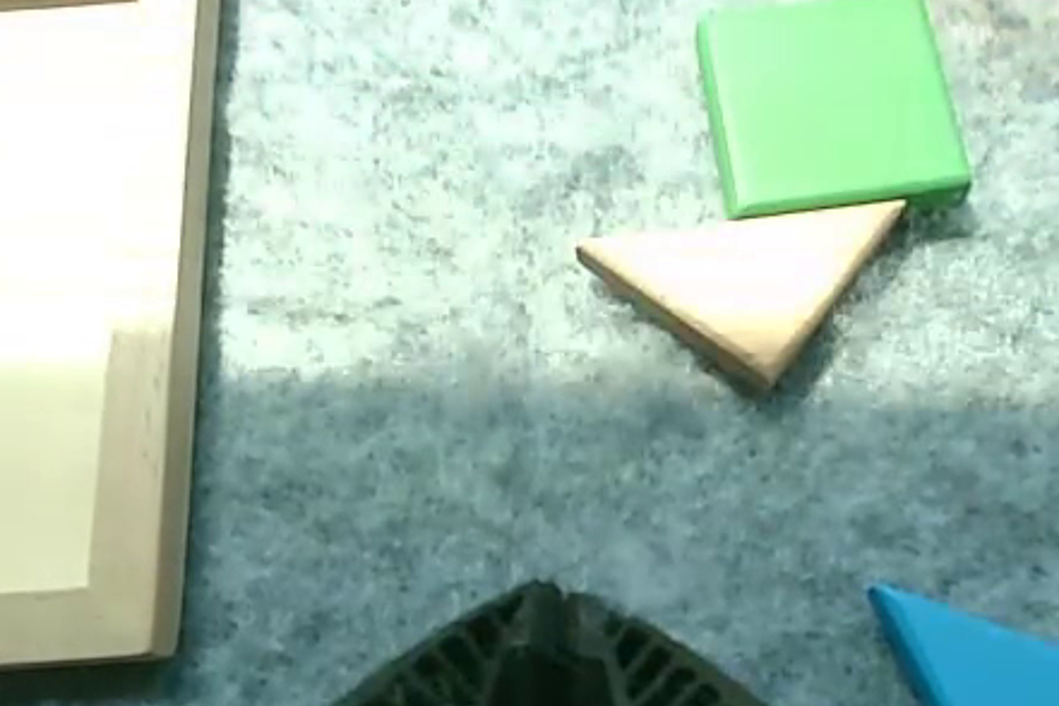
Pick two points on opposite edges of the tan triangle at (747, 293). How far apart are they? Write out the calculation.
Actual size: about 2.5 cm
Endpoints: (739, 221), (759, 391)
Size in pixels = sqrt((759 - 739)^2 + (391 - 221)^2) = 171 px
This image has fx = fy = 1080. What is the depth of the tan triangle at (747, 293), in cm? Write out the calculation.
Distance = focal length * actual size / size in pixels = 1080 * 2.5 / 171 = 15.8 cm
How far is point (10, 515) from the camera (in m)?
0.155
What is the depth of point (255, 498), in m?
0.158
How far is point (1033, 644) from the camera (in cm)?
14.1
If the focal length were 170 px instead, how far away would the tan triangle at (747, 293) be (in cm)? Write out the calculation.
Distance = focal length * actual size / size in pixels = 170 * 2.5 / 171 = 2.5 cm
